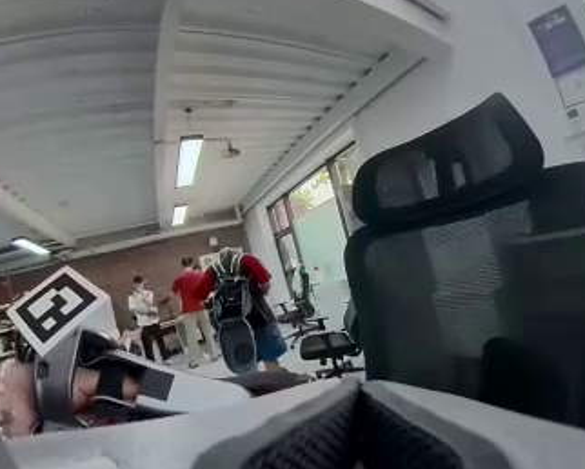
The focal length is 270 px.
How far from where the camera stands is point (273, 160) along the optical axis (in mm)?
4305

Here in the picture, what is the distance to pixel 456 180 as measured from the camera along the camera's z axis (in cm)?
41.0

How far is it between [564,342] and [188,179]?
3.445 meters

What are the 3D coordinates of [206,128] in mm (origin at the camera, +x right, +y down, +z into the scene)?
(-963, -1146, 2936)

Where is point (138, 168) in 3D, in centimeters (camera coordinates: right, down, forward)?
(-190.0, -80.2, 326.3)

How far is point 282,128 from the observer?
3.387m

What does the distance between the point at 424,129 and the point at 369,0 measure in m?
1.182

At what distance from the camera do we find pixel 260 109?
2867mm

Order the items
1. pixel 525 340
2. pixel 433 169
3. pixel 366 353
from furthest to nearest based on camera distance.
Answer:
pixel 366 353 → pixel 433 169 → pixel 525 340

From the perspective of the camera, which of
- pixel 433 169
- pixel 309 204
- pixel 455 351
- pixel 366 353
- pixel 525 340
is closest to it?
pixel 525 340

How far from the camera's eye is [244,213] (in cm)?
510.6

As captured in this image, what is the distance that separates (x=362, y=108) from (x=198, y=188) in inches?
110.35

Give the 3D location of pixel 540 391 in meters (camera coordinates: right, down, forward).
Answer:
(0.339, 0.228, 0.255)

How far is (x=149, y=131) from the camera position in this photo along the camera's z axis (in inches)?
103.89

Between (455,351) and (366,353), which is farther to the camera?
(366,353)

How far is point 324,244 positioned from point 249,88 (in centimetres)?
238.4

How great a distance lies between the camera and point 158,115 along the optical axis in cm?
212.3

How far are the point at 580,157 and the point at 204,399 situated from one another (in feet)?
7.007

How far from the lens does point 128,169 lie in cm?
320.6

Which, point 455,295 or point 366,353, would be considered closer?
point 455,295

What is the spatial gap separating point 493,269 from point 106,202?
185.20 inches

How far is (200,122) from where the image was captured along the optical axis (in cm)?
279.5
